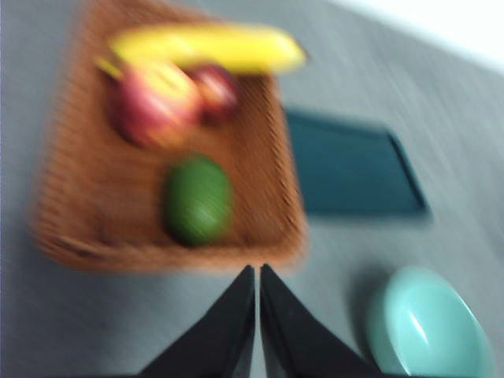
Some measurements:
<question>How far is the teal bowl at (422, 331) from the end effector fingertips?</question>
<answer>327 millimeters</answer>
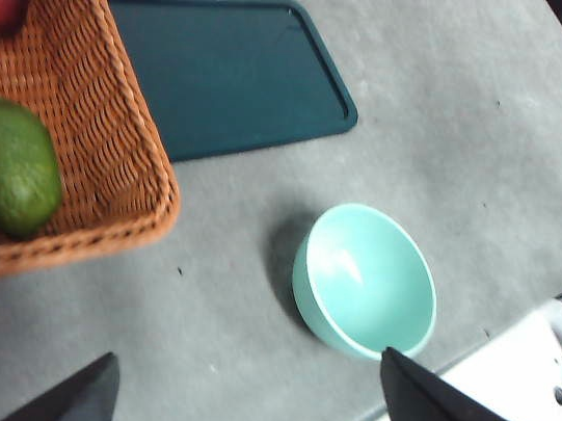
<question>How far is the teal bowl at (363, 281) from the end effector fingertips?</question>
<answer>301 millimeters</answer>
